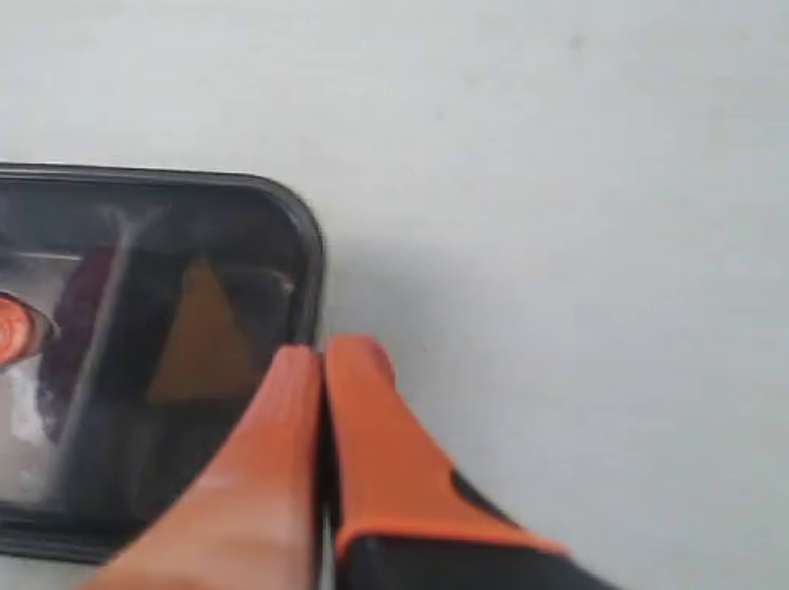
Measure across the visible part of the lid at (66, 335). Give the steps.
Actual span ~ 15.8 cm
Edges: (55, 557), (75, 168)
Span in pixels = sqrt((75 - 55)**2 + (557 - 168)**2) = 390 px
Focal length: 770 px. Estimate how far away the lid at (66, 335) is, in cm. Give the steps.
Distance from the camera = focal length * actual span / span in pixels = 770 * 15.8 / 390 = 31.2 cm
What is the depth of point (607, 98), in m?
0.408
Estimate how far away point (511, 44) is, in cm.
43.0
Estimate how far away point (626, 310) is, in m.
0.357
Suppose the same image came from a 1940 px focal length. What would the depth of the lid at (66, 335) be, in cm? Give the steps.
Distance from the camera = focal length * actual span / span in pixels = 1940 * 15.8 / 390 = 78.6 cm
